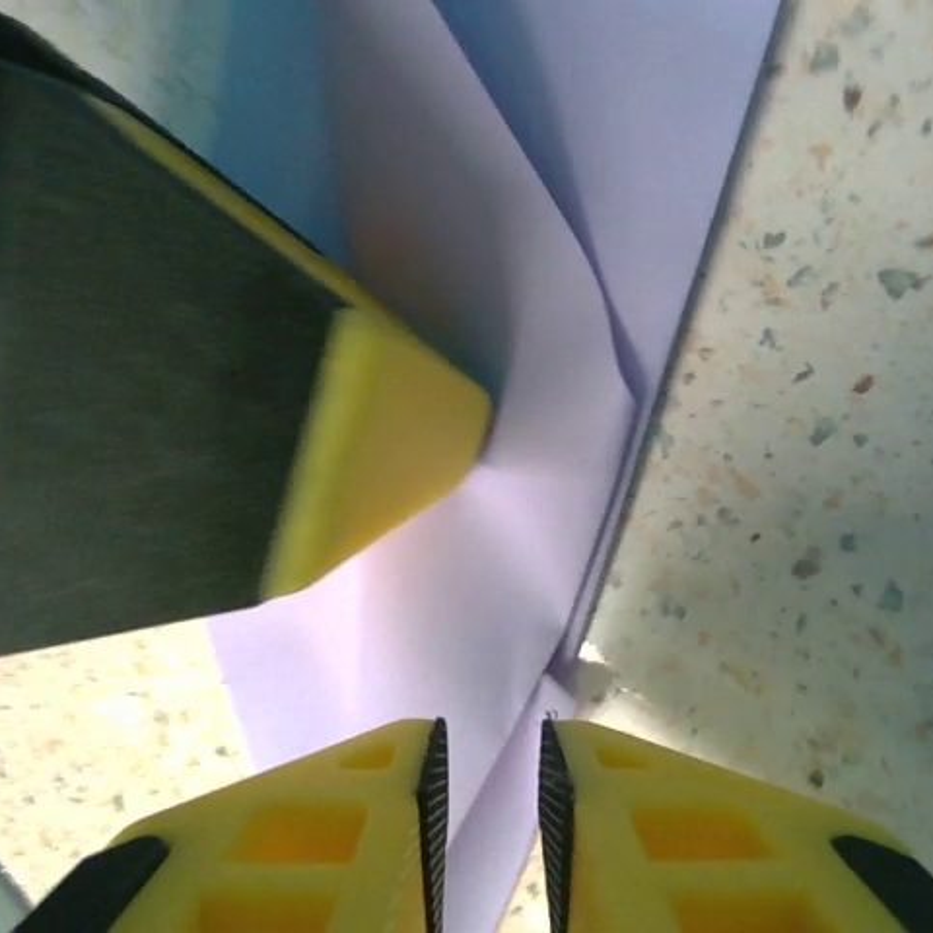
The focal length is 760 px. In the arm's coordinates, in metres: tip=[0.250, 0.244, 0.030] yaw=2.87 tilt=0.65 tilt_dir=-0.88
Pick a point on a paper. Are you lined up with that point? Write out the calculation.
Paper: pixel (529, 160)
Where the gripper would land if lowered vertically: (578, 692)
Gap right in the picture ≈ -0.007 m
Gap up in the picture ≈ 0.076 m
Picture right, in the arm's axes = (cos(yaw), sin(yaw)) = (cos(2.87), sin(2.87)) = (-0.963, 0.268)
Picture up, in the arm's axes = (-sin(yaw), cos(yaw)) = (-0.268, -0.963)
Move = gap right * picture right + gap up * picture up = -0.007 * (-0.963, 0.268) + 0.076 * (-0.268, -0.963) = (-0.014, -0.075) m
Goal = tip + move = (0.250, 0.244) + (-0.014, -0.075) = (0.236, 0.169) m
Distance to move = sqrt((-0.014)^2 + (-0.075)^2) = 0.076 m
Lined up (within 0.02 m)? 0.076 >= 0.02, so no
